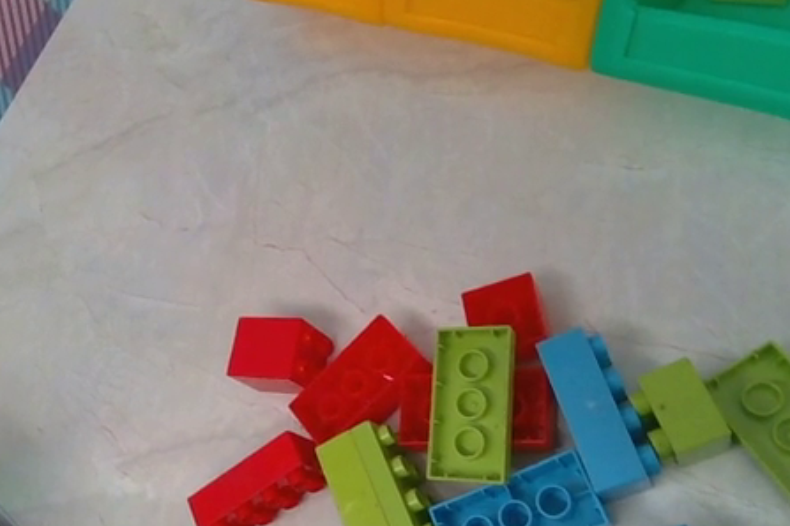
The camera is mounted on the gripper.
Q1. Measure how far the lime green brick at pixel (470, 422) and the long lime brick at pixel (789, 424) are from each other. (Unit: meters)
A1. 0.114

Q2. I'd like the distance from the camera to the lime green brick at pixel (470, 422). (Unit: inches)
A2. 11.3

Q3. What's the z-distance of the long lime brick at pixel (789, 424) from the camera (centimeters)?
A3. 25.0

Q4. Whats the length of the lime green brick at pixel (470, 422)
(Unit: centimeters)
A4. 6.3

